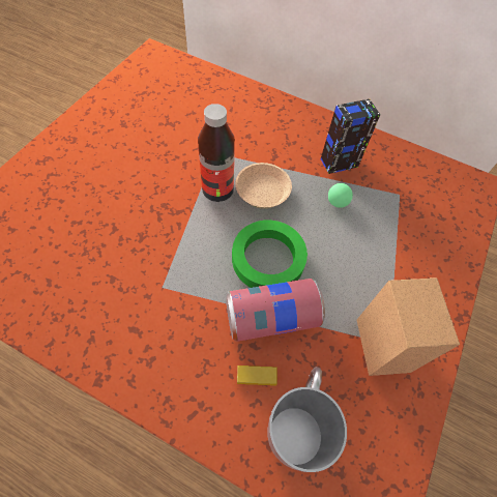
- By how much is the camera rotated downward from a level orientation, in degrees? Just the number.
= 60
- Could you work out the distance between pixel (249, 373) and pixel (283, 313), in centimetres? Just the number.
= 9.0
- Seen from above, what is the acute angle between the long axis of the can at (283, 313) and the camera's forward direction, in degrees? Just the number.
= 75
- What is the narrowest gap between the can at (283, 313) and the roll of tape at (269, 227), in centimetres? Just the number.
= 0.5
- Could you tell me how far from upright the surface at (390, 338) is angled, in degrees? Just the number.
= 0
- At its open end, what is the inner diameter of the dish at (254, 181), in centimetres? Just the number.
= 8.7
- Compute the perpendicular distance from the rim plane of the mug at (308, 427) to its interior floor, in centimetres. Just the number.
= 9.0
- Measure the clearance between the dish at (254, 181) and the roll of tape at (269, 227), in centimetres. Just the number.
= 2.8
